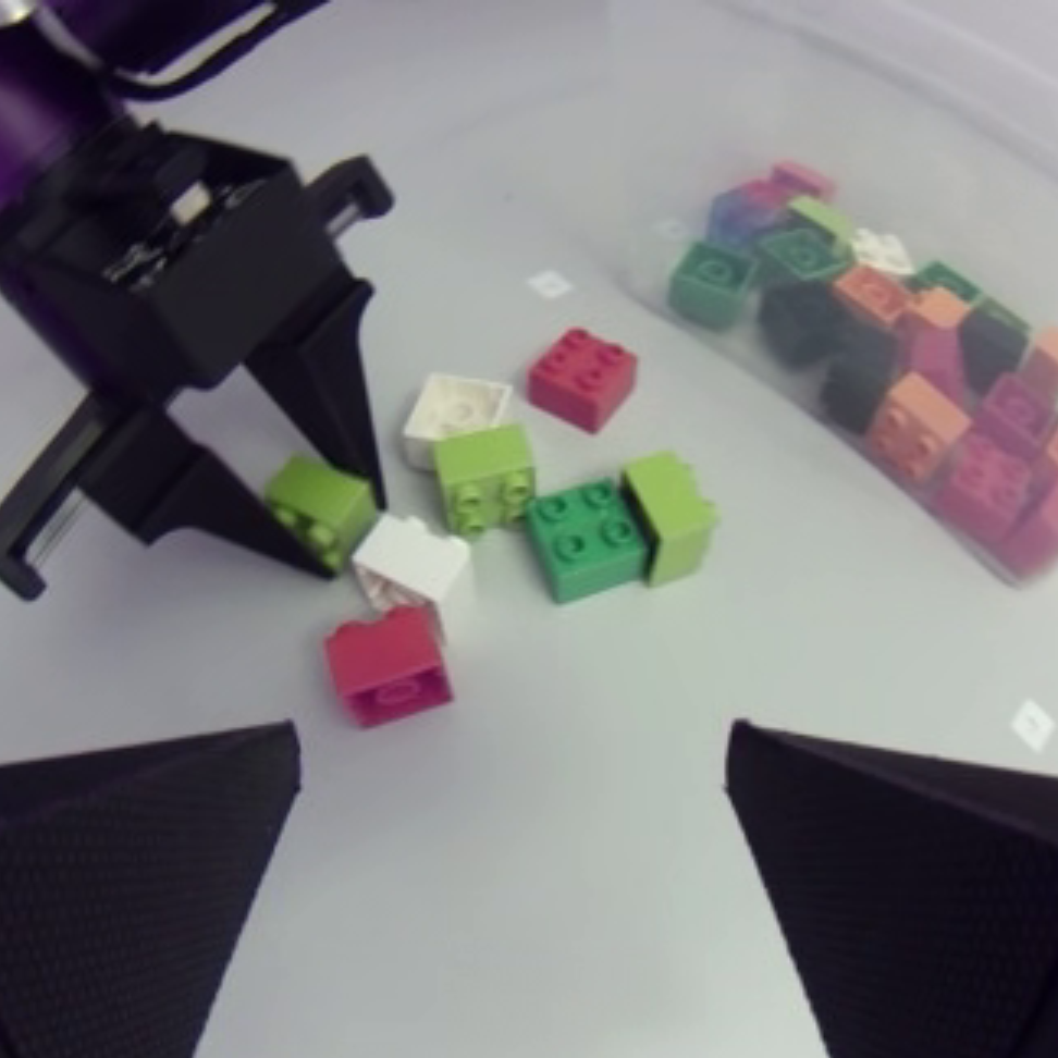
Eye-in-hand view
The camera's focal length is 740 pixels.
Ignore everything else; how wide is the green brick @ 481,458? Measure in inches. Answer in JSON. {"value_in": 1.2}
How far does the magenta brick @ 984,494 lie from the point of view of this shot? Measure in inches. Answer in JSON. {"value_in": 9.1}
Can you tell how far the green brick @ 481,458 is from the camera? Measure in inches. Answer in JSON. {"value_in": 9.5}
